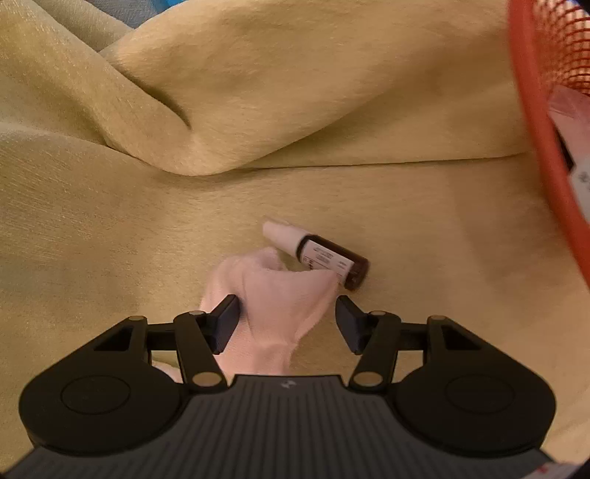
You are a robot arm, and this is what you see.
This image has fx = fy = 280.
**Need depth of the crumpled pale-pink cloth from the camera. Report lengths in m. Write unknown for anything that's not in the picture.**
0.138

